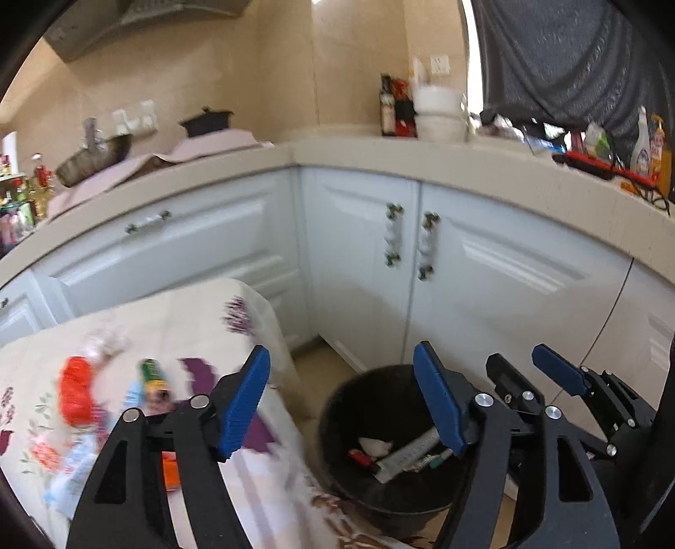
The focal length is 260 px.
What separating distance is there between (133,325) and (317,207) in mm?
514

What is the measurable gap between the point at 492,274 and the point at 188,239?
0.64m

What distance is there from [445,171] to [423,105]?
1.767ft

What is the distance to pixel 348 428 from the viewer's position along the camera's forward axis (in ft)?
1.32

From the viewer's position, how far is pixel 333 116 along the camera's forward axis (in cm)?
69.4

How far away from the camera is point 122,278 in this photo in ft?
1.52

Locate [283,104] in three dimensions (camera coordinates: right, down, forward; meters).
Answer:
(-0.216, -0.666, 0.782)

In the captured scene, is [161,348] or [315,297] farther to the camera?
[315,297]

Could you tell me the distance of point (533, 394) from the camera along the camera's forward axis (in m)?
0.10

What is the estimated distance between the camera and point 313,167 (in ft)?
1.95

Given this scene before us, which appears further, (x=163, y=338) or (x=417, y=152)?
(x=417, y=152)

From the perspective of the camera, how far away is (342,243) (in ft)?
2.04

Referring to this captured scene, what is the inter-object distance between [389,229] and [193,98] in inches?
40.45

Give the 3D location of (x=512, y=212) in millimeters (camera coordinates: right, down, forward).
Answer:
(219, -91, 270)

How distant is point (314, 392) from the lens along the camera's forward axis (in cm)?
81.5

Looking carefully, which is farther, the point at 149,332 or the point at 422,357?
the point at 149,332

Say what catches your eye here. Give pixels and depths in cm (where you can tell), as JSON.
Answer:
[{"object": "crumpled orange-red wrapper", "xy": [76, 395]}, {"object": "small green-capped bottle", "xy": [152, 378], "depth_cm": 17.5}]

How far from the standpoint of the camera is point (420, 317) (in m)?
0.49
